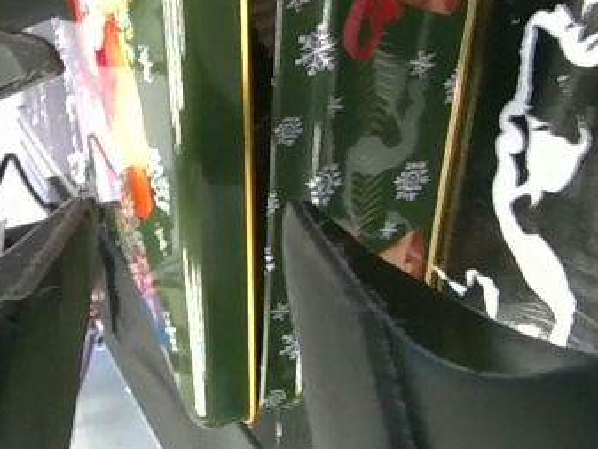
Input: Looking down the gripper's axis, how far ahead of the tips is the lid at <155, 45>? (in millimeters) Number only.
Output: 30
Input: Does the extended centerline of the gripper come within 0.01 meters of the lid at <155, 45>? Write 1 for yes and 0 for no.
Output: 0
